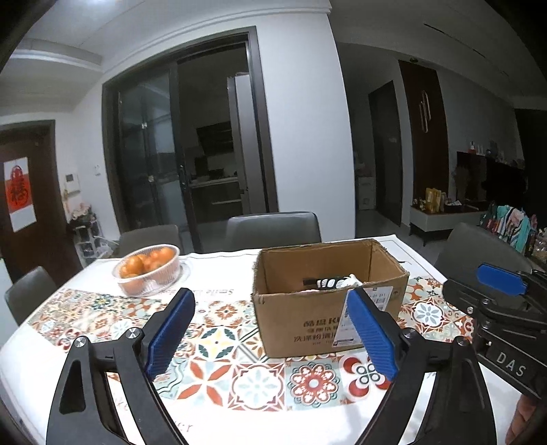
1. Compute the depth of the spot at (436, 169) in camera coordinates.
78.2 in
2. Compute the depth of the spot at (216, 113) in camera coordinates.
122.0 in
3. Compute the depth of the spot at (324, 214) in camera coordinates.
61.0 in
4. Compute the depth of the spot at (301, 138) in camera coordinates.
53.6 in
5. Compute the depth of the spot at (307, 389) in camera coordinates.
10.0 in
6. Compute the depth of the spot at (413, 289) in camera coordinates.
16.6 in
